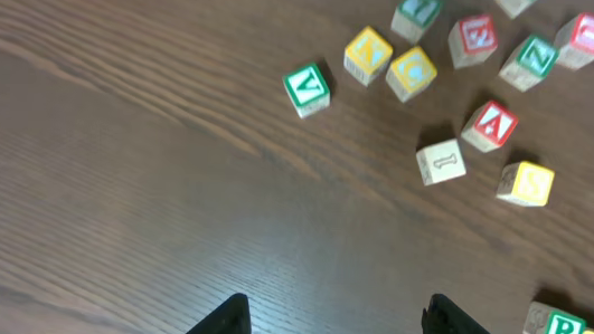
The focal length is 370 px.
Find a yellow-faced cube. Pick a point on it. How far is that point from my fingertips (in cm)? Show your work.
Where the fingertips would meet: at (331, 315), depth ≈ 9.5 cm
Yellow-faced cube: at (413, 70), depth ≈ 30.3 cm
Ahead = object depth − fingertip depth = 30.3 − 9.5 = 20.8 cm
Right of the fingertips ≈ 6.6 cm
Down from the fingertips ≈ -13.1 cm
Distance = √(ahead² + right² + down²) = √(20.8² + 6.6² + (-13.1)²) = 25.5 cm
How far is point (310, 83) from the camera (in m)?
0.30
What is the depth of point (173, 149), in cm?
32.6
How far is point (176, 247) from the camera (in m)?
0.32
